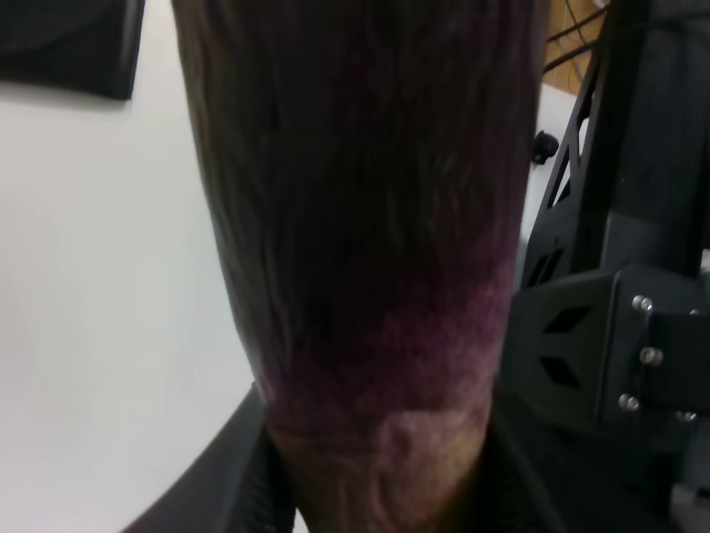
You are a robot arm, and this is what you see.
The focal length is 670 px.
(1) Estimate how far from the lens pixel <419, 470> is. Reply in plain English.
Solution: It's about 85 mm away.
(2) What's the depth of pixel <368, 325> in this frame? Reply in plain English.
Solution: Around 74 mm.
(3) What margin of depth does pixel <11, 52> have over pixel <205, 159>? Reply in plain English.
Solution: It's 182 mm farther away.
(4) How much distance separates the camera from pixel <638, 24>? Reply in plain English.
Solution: Around 360 mm.
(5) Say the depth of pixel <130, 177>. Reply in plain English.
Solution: 299 mm, roughly.
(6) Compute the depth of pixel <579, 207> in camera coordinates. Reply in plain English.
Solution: 403 mm or so.
